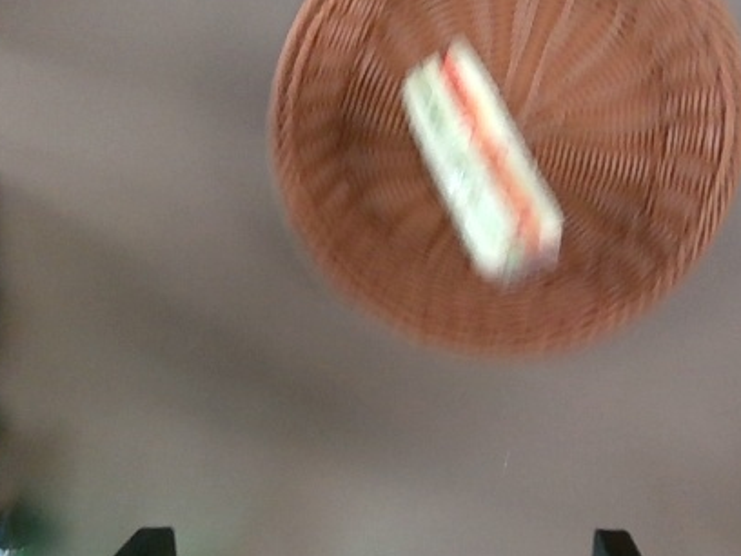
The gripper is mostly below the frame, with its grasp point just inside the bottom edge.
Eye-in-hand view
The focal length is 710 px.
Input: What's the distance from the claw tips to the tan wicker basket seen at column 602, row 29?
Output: Close to 38.4 cm.
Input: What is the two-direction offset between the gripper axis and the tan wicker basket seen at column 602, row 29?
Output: It's 11.6 cm right and 18.3 cm up.
